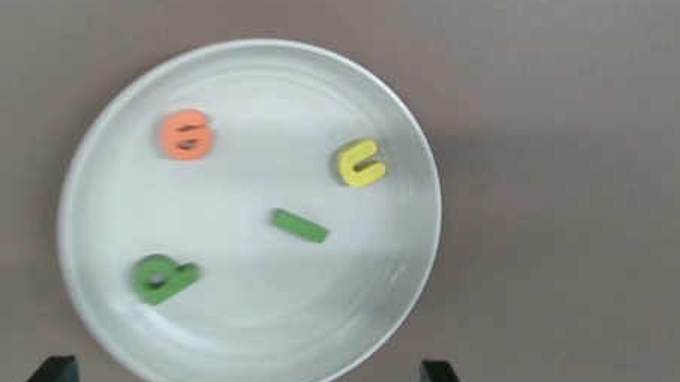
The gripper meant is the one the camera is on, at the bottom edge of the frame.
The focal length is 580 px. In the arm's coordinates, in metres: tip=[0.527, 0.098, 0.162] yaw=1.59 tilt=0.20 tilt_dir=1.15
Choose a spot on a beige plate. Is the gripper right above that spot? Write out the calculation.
Beige plate: pixel (261, 318)
Going straight down, the gripper lands at: (216, 214)
Gap right in the image ≈ 0.024 m
Gap up in the image ≈ -0.064 m
Image right, in the arm's axes = (cos(yaw), sin(yaw)) = (cos(1.59), sin(1.59)) = (-0.019, 1.000)
Image up, in the arm's axes = (-sin(yaw), cos(yaw)) = (-1.000, -0.019)
Move = gap right · image right + gap up · image up = 0.024 · (-0.019, 1.000) + (-0.064) · (-1.000, -0.019) = (0.064, 0.025) m
New position = tip + move = (0.527, 0.098) + (0.064, 0.025) = (0.591, 0.123) m
Length of the move = √(0.064² + 0.025²) = 0.069 m
Lined up (within 0.02 m)? 0.069 ≥ 0.02, so no
